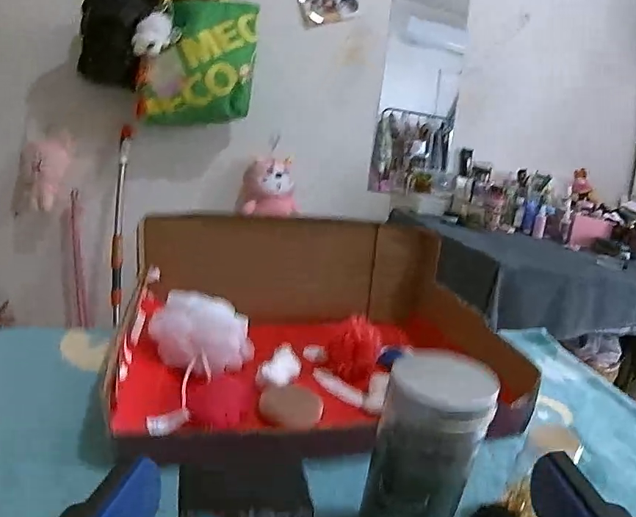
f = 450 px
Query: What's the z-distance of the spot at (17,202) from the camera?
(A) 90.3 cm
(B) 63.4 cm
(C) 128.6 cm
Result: C
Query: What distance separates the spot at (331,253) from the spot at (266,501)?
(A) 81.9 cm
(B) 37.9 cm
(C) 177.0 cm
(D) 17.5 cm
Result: B
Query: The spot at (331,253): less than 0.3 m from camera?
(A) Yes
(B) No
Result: B
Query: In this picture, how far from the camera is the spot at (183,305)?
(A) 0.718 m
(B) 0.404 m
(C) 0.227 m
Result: B
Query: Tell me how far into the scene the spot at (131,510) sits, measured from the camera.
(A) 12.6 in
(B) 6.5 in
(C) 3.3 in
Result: C
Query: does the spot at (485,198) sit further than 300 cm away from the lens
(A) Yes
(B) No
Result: B
